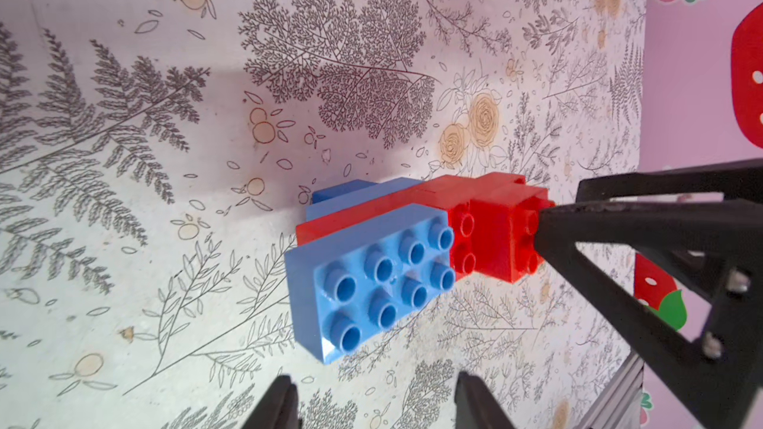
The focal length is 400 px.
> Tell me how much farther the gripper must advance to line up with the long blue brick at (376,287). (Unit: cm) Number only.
4.0
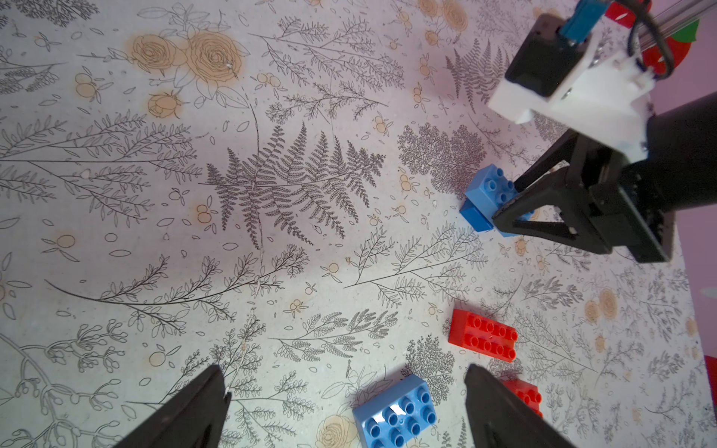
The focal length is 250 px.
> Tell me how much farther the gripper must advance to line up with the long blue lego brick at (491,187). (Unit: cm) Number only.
15.9
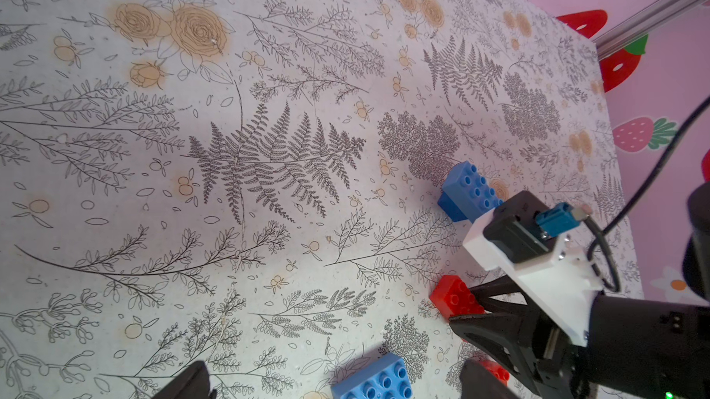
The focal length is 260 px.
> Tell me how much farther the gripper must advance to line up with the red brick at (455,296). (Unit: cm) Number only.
13.6
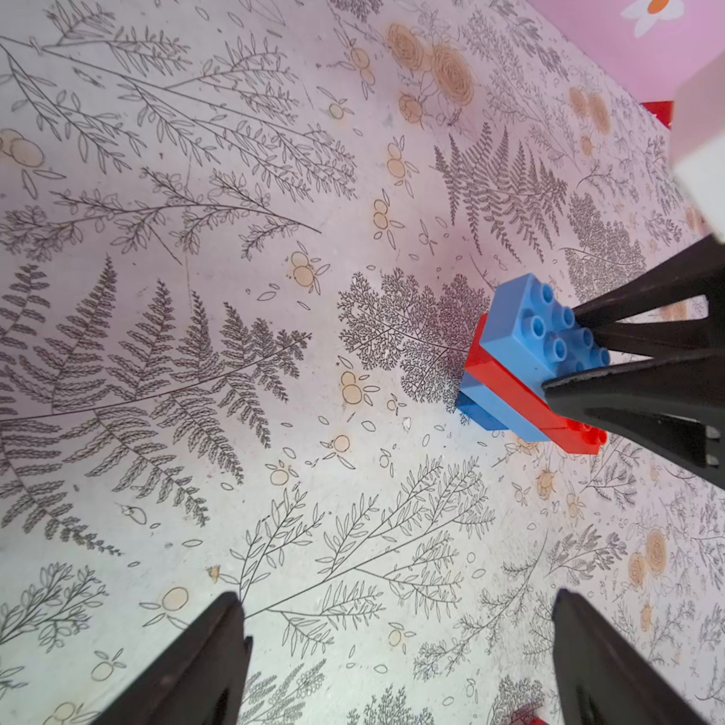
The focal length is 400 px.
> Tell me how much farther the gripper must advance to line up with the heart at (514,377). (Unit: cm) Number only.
10.7
